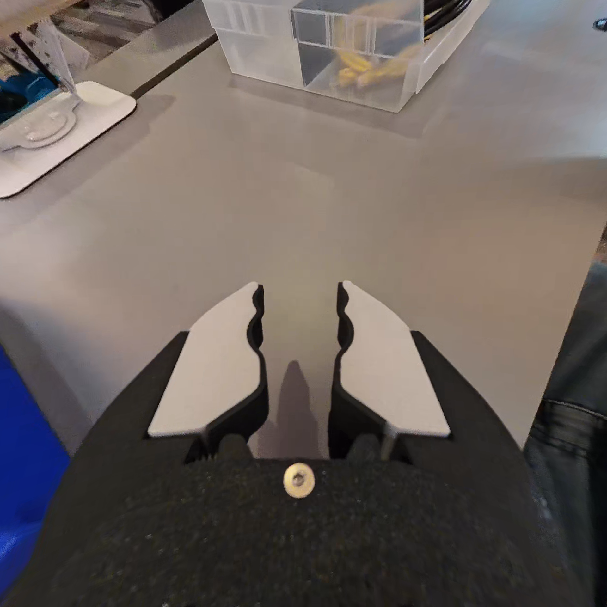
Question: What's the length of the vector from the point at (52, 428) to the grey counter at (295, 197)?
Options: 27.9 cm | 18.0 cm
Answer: 27.9 cm

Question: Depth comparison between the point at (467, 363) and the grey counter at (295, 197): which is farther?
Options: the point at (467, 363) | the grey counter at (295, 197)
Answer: the grey counter at (295, 197)

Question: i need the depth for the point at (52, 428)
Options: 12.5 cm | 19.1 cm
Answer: 19.1 cm

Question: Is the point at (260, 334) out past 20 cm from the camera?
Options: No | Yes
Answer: No

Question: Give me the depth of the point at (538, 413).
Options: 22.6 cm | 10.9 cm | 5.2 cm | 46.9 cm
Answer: 22.6 cm

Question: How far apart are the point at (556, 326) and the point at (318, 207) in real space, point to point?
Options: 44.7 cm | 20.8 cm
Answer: 20.8 cm

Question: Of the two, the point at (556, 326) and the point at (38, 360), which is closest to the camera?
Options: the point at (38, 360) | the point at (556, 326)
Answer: the point at (556, 326)

